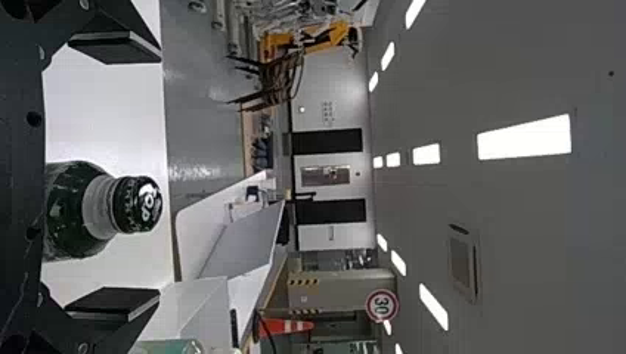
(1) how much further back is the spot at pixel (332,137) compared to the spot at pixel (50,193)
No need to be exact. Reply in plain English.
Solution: The extra depth of the spot at pixel (332,137) over the spot at pixel (50,193) is 26 feet.
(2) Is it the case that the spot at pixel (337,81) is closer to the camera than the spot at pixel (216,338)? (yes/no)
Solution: no
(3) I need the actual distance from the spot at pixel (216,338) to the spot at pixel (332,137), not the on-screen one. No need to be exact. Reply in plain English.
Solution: A straight line from the spot at pixel (216,338) to the spot at pixel (332,137) would be 25 feet long.
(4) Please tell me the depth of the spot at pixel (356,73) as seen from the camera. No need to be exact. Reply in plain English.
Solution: In this image, the depth of the spot at pixel (356,73) is roughly 28 feet.
